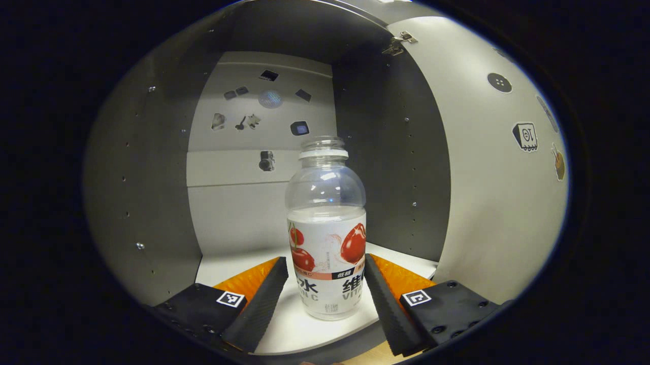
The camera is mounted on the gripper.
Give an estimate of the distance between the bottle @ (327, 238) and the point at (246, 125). Best guess: 321 mm.
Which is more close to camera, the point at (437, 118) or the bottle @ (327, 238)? Pretty sure it's the bottle @ (327, 238).
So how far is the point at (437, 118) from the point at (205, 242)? Close to 489 mm.
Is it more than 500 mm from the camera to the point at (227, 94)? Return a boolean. false
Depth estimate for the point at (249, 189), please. I'd say 305 mm.
